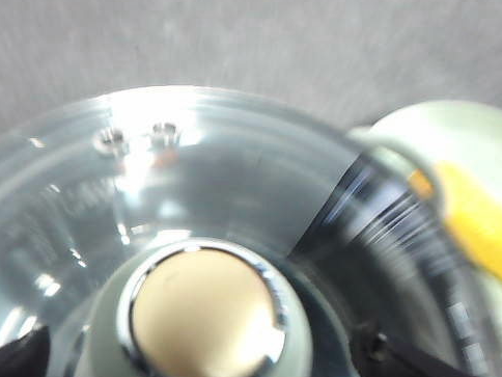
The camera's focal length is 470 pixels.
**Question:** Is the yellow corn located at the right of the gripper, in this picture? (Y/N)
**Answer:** Y

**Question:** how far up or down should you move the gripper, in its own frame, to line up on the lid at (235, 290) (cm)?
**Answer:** up: 1.5 centimetres

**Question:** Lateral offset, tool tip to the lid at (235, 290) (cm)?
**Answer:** right: 0.9 centimetres

